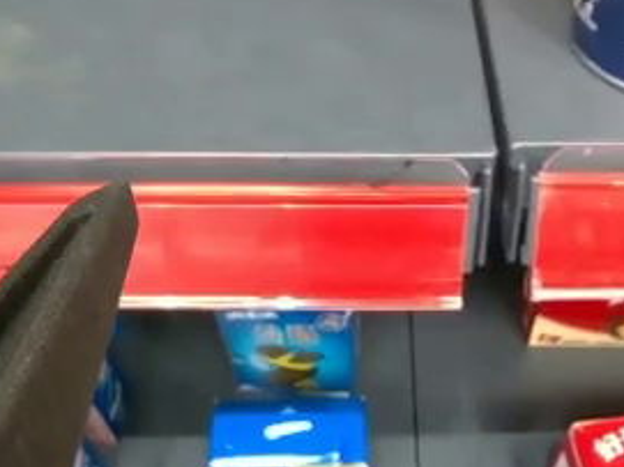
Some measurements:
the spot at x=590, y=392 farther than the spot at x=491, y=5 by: 33.3 cm
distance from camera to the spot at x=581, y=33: 22.7 cm
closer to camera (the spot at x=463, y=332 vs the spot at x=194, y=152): The spot at x=194, y=152
